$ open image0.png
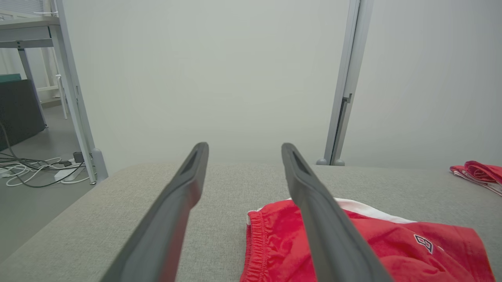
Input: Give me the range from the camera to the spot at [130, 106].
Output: 76.5 cm, roughly.
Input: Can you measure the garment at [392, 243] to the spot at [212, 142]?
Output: Best guess: 66.0 cm.
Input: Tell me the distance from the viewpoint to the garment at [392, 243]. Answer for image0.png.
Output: Estimated at 21.4 cm.
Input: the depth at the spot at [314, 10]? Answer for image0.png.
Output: Approximately 60.1 cm.
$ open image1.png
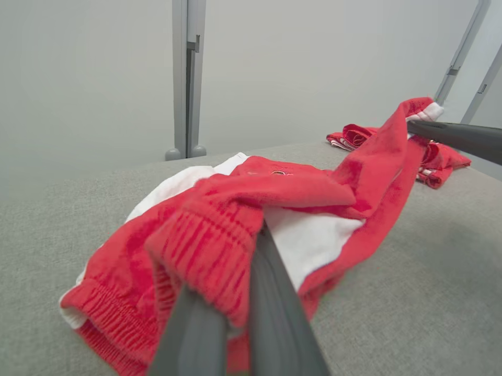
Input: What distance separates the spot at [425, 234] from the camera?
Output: It's roughly 27.4 cm from the lens.
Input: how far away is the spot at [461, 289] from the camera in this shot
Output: 22.0 cm or so.
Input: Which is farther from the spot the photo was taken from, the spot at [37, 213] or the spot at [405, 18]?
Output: The spot at [405, 18] is further.
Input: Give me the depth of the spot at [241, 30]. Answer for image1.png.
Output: Its depth is about 56.4 cm.
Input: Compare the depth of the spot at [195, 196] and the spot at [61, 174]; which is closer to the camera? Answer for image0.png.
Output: the spot at [195, 196]
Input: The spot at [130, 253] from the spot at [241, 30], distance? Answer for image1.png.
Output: Just about 57.2 cm.
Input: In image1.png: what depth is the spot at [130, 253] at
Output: Somewhere near 15.6 cm.
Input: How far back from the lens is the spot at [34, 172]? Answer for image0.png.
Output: Somewhere near 112.8 cm.
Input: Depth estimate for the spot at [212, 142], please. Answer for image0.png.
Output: Its depth is about 78.5 cm.
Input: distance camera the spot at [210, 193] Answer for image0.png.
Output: About 36.0 cm from the camera.
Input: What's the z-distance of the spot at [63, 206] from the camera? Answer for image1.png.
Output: Around 24.5 cm.
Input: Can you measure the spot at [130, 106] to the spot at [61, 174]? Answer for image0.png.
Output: About 80.8 cm apart.
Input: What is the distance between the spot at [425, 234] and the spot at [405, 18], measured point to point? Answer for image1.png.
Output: I get 81.6 cm.
